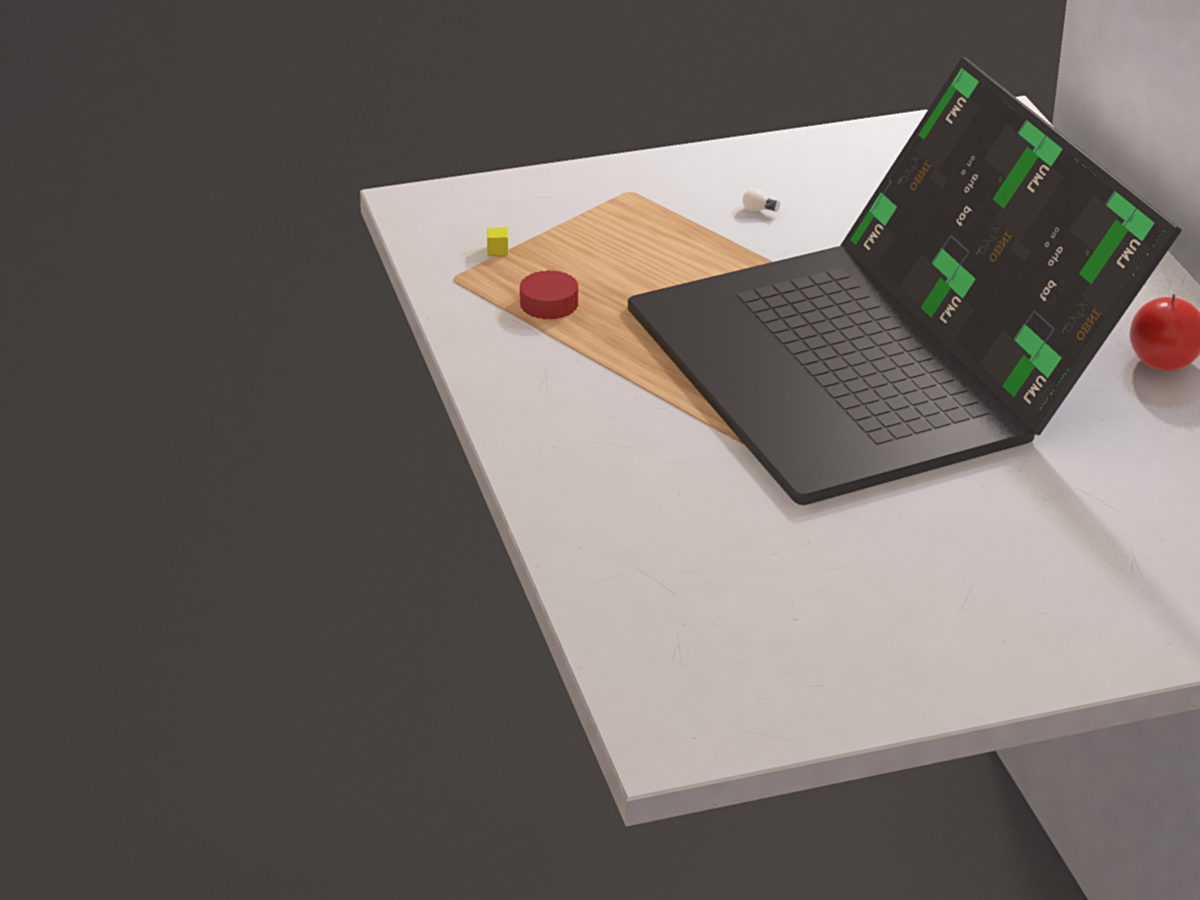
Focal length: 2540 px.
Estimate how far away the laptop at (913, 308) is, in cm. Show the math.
Physical span ≈ 39.3 cm
Edge pixels: (738, 436), (1106, 169)
Span in the image = √((1106 - 738)² + (436 - 169)²) = 455 px
Depth = focal length · physical span / span in the image = 2540 · 39.3 / 455 = 219.4 cm
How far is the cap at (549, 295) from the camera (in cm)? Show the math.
Physical span ≈ 5.3 cm
Edge pixels: (520, 295), (578, 295)
Span in the image = 578 - 520 = 58 px
Depth = focal length · physical span / span in the image = 2540 · 5.3 / 58 = 232.1 cm
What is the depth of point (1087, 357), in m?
2.145
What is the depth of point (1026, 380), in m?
2.189
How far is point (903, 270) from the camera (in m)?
2.344
